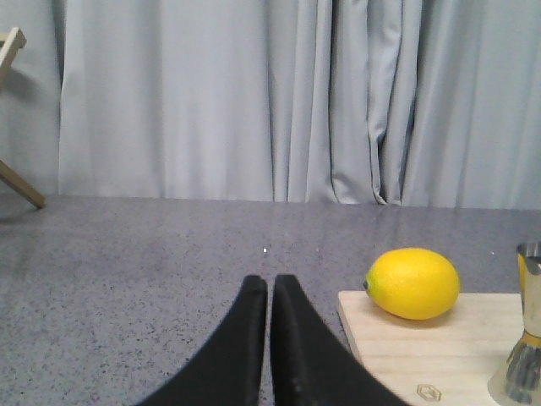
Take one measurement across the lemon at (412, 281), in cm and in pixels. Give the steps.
Real size ≈ 6.6 cm
Edges: (401, 317), (424, 248)
Size in pixels = √((424 − 401)² + (317 − 248)²) = 73 px
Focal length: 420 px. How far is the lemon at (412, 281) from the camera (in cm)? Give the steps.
Distance = focal length × real size ÷ size in pixels = 420 × 6.6 ÷ 73 = 38.0 cm
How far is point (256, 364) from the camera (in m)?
0.074
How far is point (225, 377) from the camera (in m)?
0.068
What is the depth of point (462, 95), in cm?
72.1
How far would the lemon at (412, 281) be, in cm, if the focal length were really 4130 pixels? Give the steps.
Distance = focal length × real size ÷ size in pixels = 4130 × 6.6 ÷ 73 = 373.4 cm
